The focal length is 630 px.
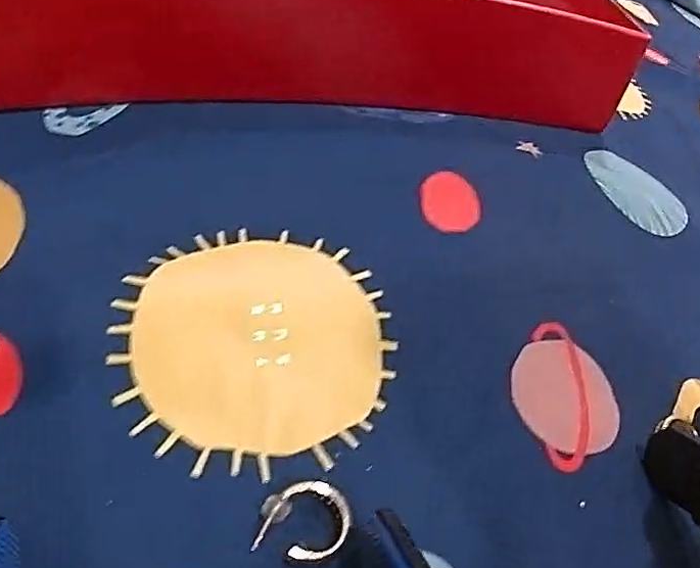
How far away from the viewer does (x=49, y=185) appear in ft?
0.535

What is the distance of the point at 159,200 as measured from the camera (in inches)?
6.61

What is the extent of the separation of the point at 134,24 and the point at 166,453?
0.411ft

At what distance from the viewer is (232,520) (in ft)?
0.391

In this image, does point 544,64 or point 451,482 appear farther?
point 544,64

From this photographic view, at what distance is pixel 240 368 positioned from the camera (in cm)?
14.1

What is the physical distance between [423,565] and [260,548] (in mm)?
39

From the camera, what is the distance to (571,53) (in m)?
0.212

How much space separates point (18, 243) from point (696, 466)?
18.5 centimetres

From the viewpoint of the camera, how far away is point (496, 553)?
0.424ft

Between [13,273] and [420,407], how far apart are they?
4.19 inches

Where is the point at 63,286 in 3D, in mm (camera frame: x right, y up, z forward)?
(-70, 0, 143)

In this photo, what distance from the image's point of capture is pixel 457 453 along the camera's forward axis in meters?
0.143

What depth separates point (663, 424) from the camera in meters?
0.165

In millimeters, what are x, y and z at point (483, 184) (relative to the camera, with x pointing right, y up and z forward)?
(45, 33, 202)

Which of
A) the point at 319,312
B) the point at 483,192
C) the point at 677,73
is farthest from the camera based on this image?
the point at 677,73

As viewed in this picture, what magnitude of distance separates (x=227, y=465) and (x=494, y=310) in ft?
0.283

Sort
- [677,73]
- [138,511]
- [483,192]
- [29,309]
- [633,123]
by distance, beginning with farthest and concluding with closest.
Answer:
[677,73], [633,123], [483,192], [29,309], [138,511]

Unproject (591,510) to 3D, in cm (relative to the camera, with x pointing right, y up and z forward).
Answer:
(6.3, -5.3, 14.2)

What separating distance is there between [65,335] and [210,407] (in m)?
0.039

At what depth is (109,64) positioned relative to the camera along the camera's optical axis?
0.584ft

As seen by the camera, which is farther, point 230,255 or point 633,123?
point 633,123

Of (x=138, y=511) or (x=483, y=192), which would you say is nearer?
(x=138, y=511)
